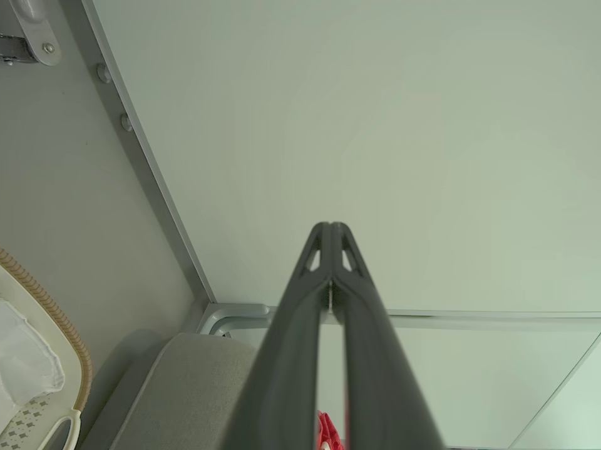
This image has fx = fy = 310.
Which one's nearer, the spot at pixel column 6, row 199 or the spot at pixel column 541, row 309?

The spot at pixel column 6, row 199 sits closer.

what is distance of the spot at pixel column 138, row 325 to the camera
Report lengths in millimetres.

That's 746 mm.

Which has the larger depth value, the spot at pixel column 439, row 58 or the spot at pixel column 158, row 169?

The spot at pixel column 158, row 169, it's more distant.

